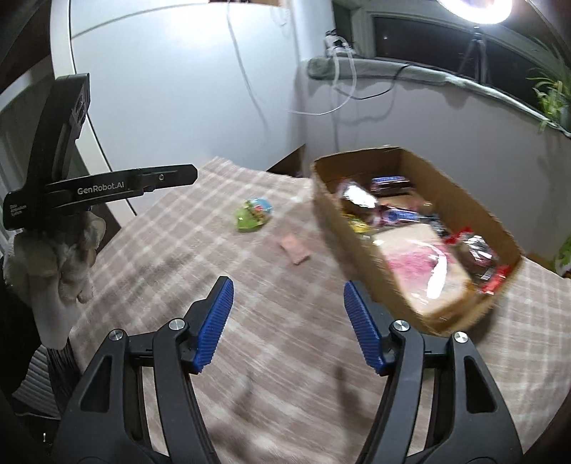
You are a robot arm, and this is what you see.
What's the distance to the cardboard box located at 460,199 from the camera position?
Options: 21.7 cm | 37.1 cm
21.7 cm
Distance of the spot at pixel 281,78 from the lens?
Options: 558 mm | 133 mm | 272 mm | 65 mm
558 mm
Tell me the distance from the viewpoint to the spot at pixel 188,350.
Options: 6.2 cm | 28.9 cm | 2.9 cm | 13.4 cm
6.2 cm
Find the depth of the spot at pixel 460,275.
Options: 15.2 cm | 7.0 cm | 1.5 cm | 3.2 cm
15.2 cm
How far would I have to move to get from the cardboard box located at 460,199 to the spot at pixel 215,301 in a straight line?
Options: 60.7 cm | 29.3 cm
29.3 cm
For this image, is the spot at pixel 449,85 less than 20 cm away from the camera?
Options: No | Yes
No
